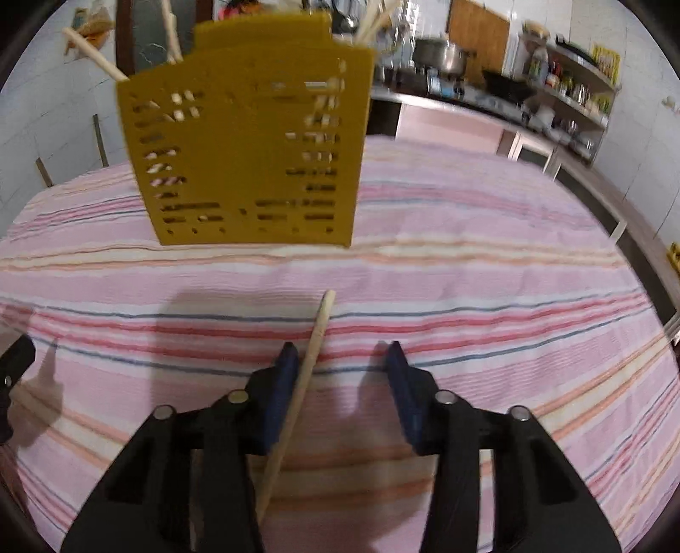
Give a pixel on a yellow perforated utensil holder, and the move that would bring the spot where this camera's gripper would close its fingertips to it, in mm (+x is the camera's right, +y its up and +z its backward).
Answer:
(246, 148), offset (-55, 111, 1)

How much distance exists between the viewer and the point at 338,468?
0.303 ft

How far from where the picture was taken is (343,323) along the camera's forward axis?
141mm

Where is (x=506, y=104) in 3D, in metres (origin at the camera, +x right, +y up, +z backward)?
(0.757, 0.798, -0.815)

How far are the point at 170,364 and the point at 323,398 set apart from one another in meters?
0.08

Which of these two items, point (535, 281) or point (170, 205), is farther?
point (535, 281)

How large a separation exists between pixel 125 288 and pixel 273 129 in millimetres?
148

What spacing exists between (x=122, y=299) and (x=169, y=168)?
0.10 m

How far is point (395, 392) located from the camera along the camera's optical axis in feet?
0.32

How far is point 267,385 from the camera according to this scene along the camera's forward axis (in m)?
0.09

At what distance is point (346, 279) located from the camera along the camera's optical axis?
16.1 cm

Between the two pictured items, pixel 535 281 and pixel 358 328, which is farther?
pixel 535 281

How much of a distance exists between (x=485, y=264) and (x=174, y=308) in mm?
220

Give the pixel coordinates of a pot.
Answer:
[437, 55]

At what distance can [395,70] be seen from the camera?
0.99 metres

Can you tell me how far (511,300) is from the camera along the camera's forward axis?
16.0 centimetres

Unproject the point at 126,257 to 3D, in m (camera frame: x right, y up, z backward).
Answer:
(-0.173, 0.017, -0.157)

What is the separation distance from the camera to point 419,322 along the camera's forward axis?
5.68 inches

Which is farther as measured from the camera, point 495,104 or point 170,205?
point 495,104
